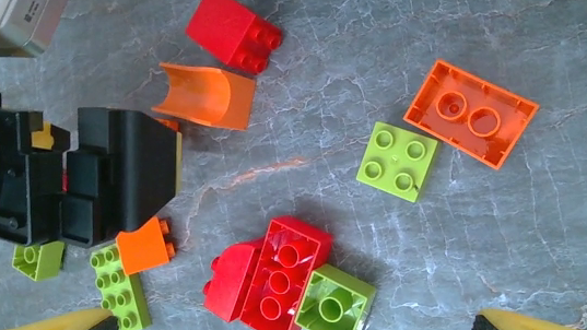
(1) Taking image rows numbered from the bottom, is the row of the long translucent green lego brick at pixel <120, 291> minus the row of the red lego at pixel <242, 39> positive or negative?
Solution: negative
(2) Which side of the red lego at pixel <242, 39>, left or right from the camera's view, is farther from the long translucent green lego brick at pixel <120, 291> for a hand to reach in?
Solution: right
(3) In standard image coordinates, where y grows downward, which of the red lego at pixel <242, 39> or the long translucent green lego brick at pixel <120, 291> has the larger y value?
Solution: the long translucent green lego brick
